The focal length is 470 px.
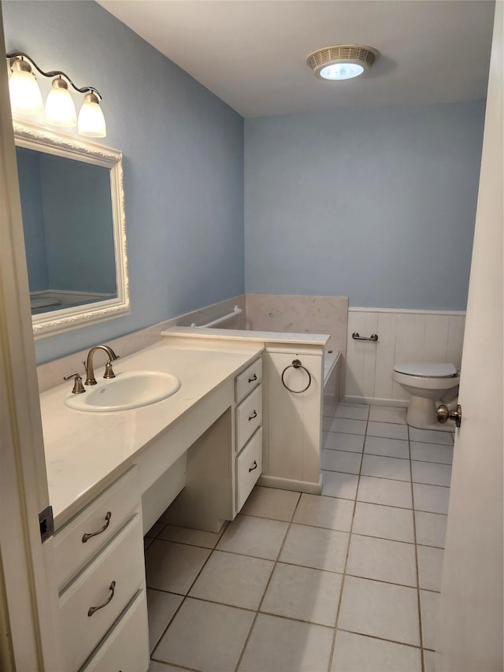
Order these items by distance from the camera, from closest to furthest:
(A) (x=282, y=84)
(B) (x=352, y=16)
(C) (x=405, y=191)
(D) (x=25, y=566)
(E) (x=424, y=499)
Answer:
(D) (x=25, y=566) → (B) (x=352, y=16) → (E) (x=424, y=499) → (A) (x=282, y=84) → (C) (x=405, y=191)

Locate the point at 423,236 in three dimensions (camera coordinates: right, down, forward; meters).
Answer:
(1.27, -0.74, 3.51)

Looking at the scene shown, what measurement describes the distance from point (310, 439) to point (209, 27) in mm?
2035

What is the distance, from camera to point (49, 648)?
79cm

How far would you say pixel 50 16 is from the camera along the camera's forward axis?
5.59ft

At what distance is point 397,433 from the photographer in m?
3.28

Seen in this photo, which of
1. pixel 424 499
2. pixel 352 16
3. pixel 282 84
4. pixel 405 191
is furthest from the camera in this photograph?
pixel 405 191

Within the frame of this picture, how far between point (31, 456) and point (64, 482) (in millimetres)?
431

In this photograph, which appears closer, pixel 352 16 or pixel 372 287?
pixel 352 16

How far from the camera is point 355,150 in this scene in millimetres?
3516

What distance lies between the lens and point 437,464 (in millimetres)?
2826

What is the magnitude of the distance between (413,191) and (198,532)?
2753mm

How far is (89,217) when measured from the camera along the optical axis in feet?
6.59

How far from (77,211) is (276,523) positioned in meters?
1.66

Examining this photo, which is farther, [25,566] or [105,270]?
[105,270]

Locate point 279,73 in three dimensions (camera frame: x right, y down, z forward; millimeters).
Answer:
(158, -1526, 2750)

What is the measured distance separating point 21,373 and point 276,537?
1.75 metres

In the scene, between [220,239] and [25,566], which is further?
[220,239]

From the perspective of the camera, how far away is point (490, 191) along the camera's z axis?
979mm

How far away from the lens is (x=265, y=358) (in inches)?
95.2

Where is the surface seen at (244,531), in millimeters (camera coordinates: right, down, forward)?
(-34, 898, 2174)

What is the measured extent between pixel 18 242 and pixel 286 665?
152 centimetres

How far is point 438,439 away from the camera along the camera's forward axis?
319 centimetres
